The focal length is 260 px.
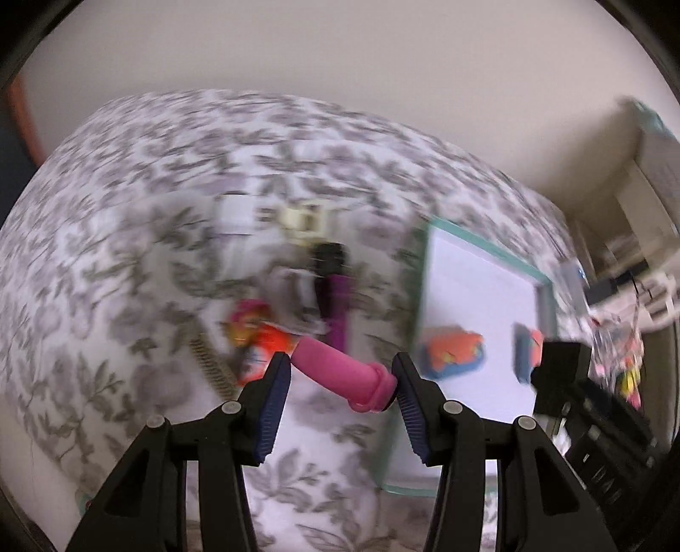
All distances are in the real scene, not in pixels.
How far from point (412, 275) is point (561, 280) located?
336 mm

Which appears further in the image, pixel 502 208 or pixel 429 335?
pixel 502 208

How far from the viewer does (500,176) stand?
16.87 inches

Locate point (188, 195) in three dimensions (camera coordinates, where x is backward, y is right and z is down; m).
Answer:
(-0.259, -0.179, -0.115)

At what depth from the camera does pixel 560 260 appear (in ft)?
1.233

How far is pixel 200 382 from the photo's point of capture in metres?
0.197

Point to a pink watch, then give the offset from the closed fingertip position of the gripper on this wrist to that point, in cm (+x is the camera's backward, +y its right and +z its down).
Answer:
(344, 378), offset (2.6, 0.3, 0.1)

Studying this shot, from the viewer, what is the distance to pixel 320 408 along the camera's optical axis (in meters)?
0.210

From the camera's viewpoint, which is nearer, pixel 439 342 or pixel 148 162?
pixel 439 342

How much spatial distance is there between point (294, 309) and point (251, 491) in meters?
0.169

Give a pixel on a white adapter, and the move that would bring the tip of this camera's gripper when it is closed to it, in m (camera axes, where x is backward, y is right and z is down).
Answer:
[234, 210], offset (-0.112, -0.106, -0.117)

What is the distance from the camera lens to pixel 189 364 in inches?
7.88

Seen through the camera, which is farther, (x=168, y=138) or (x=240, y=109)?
(x=240, y=109)

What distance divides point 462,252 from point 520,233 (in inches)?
6.86

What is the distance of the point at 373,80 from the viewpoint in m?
0.362

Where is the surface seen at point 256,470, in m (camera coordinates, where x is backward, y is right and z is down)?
(-0.176, -0.070, 0.152)

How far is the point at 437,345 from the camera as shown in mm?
230

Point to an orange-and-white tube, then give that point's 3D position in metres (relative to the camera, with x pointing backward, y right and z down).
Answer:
[262, 348], at (-0.177, -0.054, 0.040)

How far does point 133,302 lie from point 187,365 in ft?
0.306

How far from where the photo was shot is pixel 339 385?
0.346ft
